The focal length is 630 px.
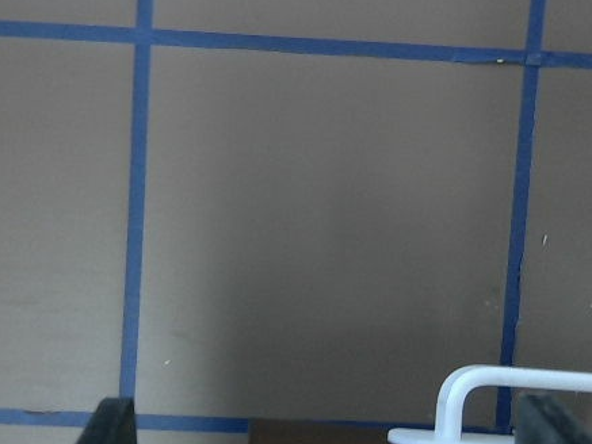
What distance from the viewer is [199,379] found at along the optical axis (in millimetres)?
394

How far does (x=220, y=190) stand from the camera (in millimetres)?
395

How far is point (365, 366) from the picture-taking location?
1.311 feet

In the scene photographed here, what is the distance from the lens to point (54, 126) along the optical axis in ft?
1.278

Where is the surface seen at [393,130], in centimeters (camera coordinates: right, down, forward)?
(6.1, -5.7, 40.1)

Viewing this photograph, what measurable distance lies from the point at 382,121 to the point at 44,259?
22.8 centimetres

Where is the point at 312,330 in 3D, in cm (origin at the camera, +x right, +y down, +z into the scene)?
(1.0, 6.9, 39.8)

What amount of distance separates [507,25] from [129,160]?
25.0cm

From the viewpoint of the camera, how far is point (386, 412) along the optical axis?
15.74 inches

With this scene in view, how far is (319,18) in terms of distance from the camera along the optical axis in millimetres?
398

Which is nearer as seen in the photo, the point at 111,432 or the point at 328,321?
the point at 111,432

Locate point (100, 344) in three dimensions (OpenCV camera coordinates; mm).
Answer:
(-122, 77, 391)

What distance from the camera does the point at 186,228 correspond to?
394 millimetres

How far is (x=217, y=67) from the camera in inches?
15.56

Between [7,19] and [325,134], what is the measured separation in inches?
8.15

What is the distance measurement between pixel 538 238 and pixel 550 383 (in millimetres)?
158

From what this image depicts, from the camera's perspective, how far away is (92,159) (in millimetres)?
391

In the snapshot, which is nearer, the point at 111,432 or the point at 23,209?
the point at 111,432

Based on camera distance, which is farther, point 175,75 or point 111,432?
point 175,75

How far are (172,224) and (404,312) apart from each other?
15.6 centimetres

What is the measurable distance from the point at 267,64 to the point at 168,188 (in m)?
0.099
